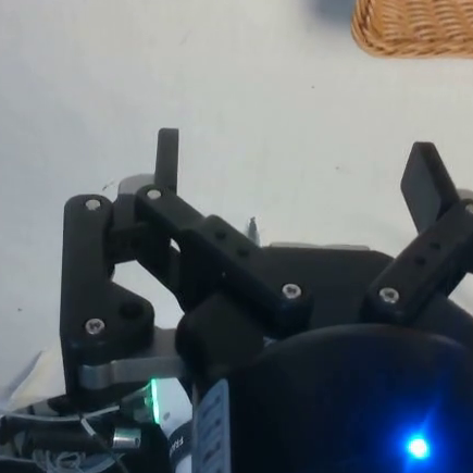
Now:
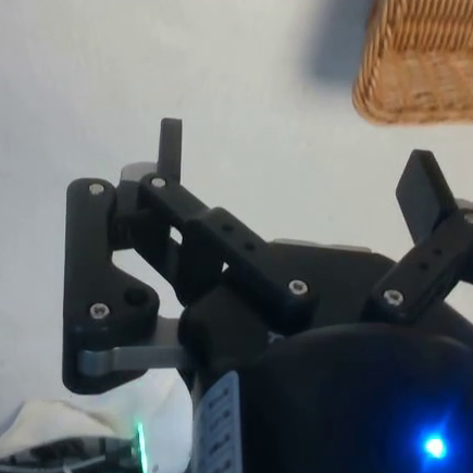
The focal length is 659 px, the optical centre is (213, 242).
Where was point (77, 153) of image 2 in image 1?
[86, 92]
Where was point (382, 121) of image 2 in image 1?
[381, 51]
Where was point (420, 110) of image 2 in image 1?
[419, 42]
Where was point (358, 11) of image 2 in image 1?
out of view
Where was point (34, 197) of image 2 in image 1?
[45, 137]
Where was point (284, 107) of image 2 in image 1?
[287, 46]
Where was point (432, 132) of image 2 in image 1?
[437, 75]
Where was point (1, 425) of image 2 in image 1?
[19, 375]
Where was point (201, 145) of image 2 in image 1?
[207, 85]
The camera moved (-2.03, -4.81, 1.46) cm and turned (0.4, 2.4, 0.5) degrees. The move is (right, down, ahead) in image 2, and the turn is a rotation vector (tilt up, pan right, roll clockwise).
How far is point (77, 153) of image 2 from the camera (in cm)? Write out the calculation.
Match in image 1: (86, 92)
Lens distortion: small
Corrected for the turn = (86, 92) rotated by (-0.4, -2.4, -0.5) degrees = (56, 97)
Parallax in y = 97 - 153 = -56 px
Pixels from centre = 97 - 242 = -145 px
Depth = (focal length × move down - pixels from centre × move ahead) / parallax = (659 × (-4.81) - (-145) × 1.46) / (-56) = (-3169.79 - (-211.7)) / (-56) = -2958.09 / (-56) = 52.8 cm
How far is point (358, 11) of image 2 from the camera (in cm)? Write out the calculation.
Match in image 1: out of view, so can't triangulate
Estimated depth ≈ 47.7 cm
